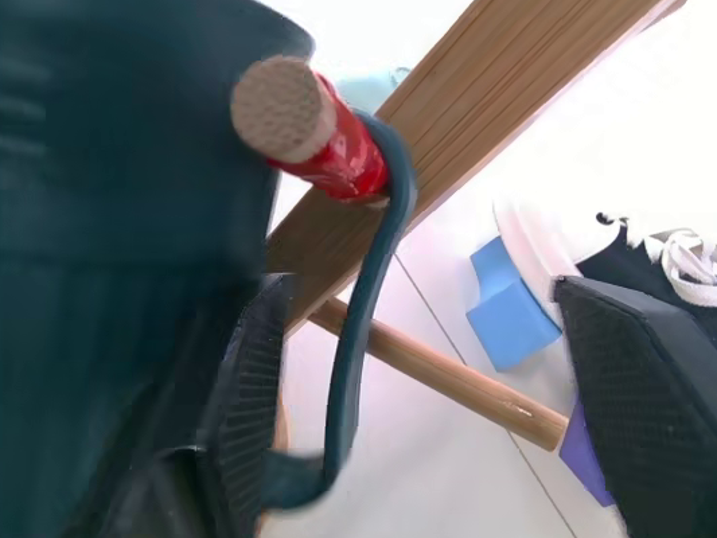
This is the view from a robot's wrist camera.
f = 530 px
Any idea how far the point at [581, 15] is from the point at [624, 382]? I need it in inches.
About 2.6 inches
The point at [673, 328] — depth? I need it in inches.
About 3.0 inches
How far away from the viewer does the point at [624, 382] sit? I need it in inches.
About 3.0 inches
